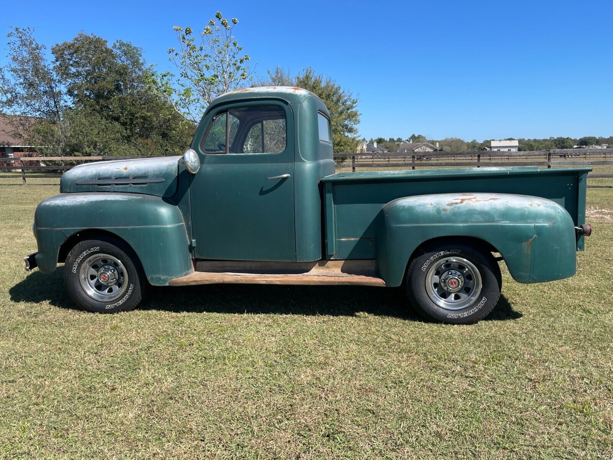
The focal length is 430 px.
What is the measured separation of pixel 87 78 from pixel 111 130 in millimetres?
8864

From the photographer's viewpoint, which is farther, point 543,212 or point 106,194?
point 106,194

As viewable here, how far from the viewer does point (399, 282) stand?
3.76m

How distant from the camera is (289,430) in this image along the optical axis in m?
2.45

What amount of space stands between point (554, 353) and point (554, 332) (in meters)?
0.43

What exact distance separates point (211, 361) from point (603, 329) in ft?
10.6

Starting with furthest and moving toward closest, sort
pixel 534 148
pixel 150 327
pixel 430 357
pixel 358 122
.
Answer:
pixel 534 148 > pixel 358 122 > pixel 150 327 > pixel 430 357

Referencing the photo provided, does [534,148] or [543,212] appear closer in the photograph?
[543,212]

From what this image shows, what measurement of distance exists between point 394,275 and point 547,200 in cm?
142

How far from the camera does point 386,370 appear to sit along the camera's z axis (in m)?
3.06

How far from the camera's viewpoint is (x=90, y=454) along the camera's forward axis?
7.57 ft

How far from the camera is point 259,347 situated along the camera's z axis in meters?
3.47

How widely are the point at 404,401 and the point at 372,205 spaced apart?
1.78m

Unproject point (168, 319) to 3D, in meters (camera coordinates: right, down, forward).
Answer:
(-1.32, 0.86, 4.11)

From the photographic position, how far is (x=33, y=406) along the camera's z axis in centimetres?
273

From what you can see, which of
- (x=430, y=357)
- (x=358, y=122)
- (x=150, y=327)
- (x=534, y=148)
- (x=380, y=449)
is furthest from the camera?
(x=534, y=148)

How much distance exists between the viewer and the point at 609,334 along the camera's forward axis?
3541 mm

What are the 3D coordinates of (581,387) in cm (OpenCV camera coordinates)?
(179, 102, 280)

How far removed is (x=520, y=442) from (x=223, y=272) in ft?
9.19

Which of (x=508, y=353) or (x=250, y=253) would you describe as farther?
(x=250, y=253)

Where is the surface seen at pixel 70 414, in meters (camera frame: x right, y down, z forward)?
(-1.45, 1.13, 2.66)

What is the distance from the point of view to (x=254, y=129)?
159 inches

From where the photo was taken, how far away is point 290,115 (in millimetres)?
3971
